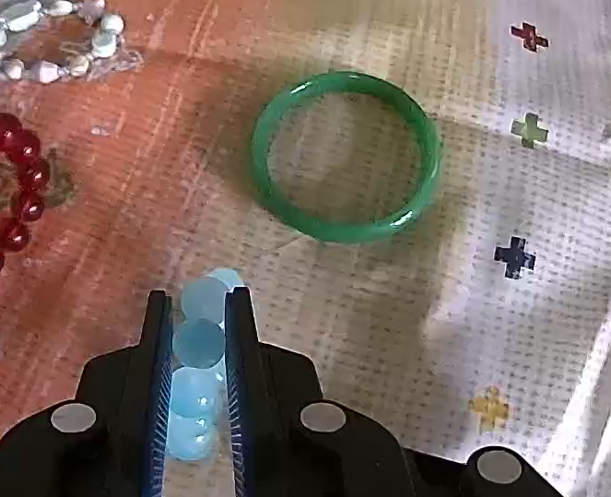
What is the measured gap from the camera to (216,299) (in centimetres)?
13.1

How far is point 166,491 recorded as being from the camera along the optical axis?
0.166 metres

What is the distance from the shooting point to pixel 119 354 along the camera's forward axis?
9.4 cm

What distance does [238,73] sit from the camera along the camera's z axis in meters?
0.229

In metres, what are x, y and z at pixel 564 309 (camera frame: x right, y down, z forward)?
(0.098, 0.025, 0.197)

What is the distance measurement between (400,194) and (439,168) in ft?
0.061

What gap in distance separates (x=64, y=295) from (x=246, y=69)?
119mm

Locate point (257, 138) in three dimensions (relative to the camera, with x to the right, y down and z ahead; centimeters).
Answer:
(-1.8, -4.2, 21.4)

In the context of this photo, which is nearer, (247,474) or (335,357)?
(247,474)

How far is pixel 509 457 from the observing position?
7.5cm

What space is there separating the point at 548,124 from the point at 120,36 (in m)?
0.195

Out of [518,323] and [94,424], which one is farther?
[518,323]

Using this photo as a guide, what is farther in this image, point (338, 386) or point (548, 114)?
point (548, 114)

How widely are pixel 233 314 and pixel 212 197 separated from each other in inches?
4.13

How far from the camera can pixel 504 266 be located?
0.202 m

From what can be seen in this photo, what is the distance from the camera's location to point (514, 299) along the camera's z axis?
0.651 feet

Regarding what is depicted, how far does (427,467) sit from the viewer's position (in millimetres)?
80

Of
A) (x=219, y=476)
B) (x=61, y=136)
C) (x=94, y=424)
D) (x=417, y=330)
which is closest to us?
(x=94, y=424)

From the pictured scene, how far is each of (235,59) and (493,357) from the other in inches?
6.23

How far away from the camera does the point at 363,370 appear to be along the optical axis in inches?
7.35

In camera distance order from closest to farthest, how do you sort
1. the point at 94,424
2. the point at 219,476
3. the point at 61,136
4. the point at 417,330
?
the point at 94,424, the point at 219,476, the point at 417,330, the point at 61,136

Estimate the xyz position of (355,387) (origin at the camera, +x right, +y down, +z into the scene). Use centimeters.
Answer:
(1.7, 4.6, 18.4)

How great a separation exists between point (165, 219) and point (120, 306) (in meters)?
0.037
